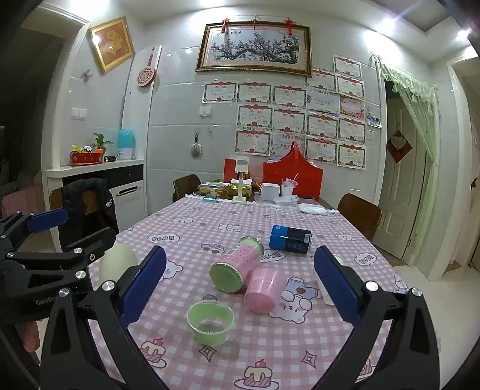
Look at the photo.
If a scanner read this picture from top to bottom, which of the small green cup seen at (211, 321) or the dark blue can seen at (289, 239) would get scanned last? The small green cup
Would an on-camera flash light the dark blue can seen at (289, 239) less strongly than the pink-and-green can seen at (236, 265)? Yes
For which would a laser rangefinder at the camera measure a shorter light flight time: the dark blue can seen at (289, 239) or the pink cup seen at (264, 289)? The pink cup
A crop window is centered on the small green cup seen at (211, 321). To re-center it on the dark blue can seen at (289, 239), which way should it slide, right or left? Right
